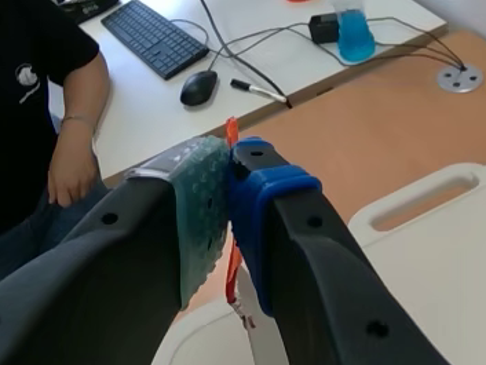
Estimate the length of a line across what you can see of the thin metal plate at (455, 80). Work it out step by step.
True span ≈ 7.4 cm
Opposite edges: (437, 83), (482, 75)
Apparent span = √((482 − 437)² + (83 − 75)²) = 46 px
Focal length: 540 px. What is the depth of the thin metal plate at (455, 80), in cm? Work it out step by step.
Distance from the camera = focal length × true span ÷ apparent span = 540 × 7.4 ÷ 46 = 86.9 cm
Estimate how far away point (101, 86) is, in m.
1.07
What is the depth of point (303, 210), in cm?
9.8
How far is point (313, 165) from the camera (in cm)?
84.5
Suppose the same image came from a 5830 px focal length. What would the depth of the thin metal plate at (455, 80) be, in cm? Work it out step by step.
Distance from the camera = focal length × true span ÷ apparent span = 5830 × 7.4 ÷ 46 = 937.9 cm
